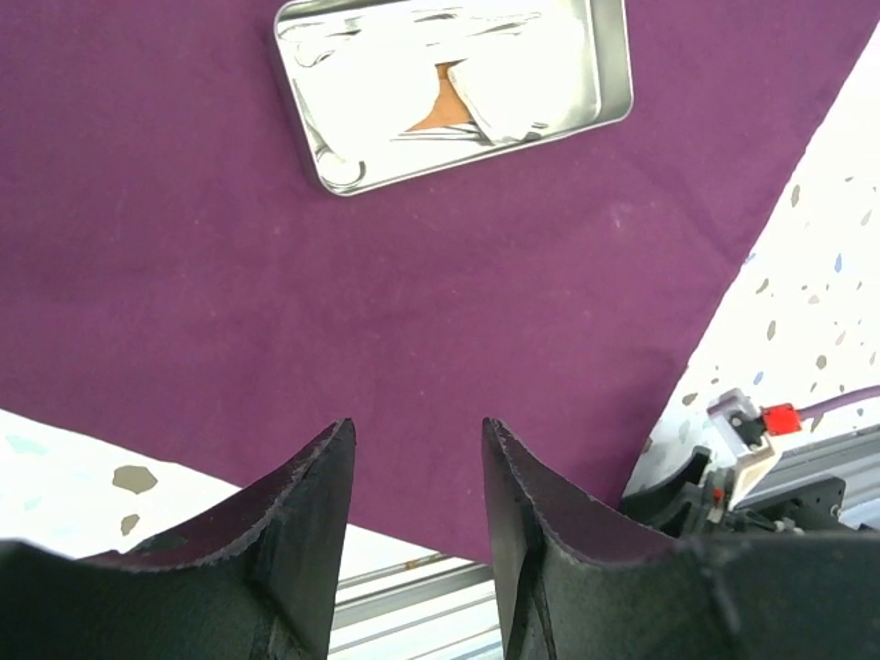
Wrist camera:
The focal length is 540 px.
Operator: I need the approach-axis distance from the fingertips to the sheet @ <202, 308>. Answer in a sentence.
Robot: Along where the gripper points, the separation between its tips and the sheet @ <202, 308> is 11.1 cm.
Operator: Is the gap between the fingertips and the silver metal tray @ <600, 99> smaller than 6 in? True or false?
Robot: false
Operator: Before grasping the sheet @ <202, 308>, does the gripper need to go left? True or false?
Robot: true
